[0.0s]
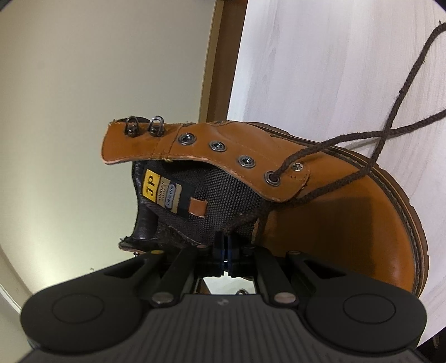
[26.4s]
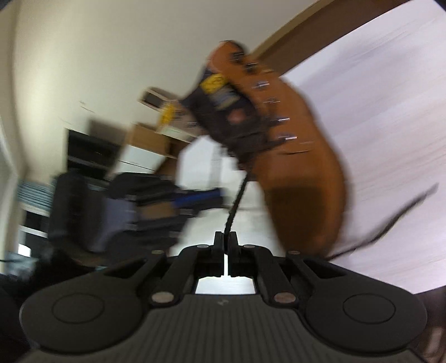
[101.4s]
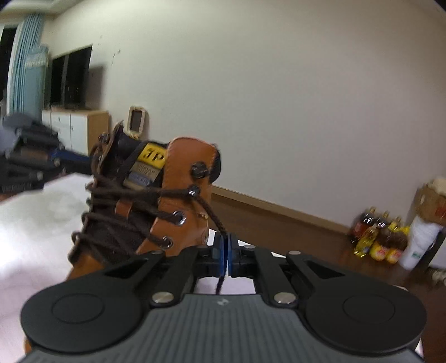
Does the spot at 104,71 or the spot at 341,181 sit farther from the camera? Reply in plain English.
Ranking the spot at 104,71 and the spot at 341,181 by depth, the farther comes out as the spot at 104,71.
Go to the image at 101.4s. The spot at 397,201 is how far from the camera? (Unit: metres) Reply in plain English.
Along the camera's viewing axis, the spot at 397,201 is 1.38 m out.
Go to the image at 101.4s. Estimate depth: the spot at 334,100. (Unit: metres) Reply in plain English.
The camera's distance to the spot at 334,100 comes out to 1.32 m.
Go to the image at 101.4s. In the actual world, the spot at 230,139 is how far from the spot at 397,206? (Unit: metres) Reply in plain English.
The segment joining the spot at 230,139 and the spot at 397,206 has a length of 1.64 m.
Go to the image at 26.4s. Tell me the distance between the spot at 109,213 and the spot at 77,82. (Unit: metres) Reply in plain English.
Between the spot at 109,213 and the spot at 77,82, the distance is 2.25 m.
